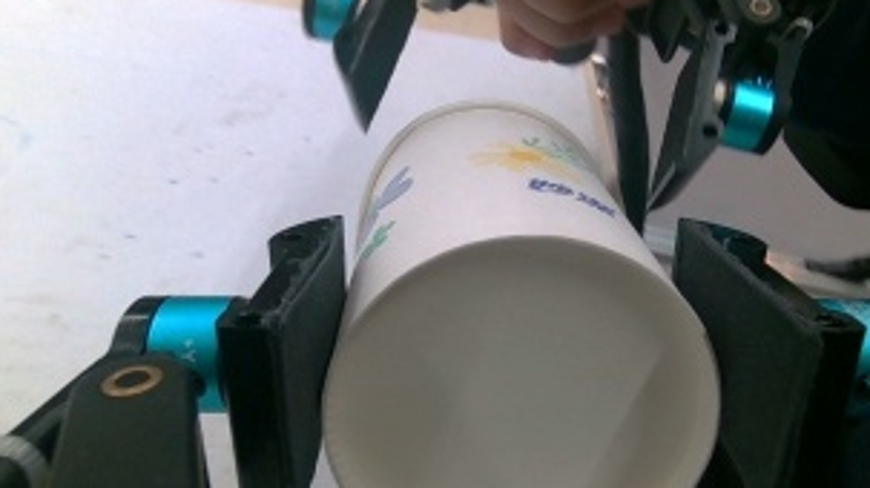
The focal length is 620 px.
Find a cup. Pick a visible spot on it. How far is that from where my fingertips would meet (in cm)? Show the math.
Where the fingertips would meet: pixel (511, 292), depth ~ 11.2 cm
Cup: pixel (524, 394), depth ~ 8.1 cm
Ahead = object depth - fingertip depth = 8.1 - 11.2 = -3.1 cm
Right of the fingertips ~ -0.1 cm
Down from the fingertips ~ 1.1 cm
Distance = sqrt(ahead**2 + right**2 + down**2) = sqrt((-3.1)**2 + (-0.1)**2 + 1.1**2) = 3.3 cm
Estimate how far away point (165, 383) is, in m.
0.07
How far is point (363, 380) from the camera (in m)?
0.08
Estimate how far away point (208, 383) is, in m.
0.08
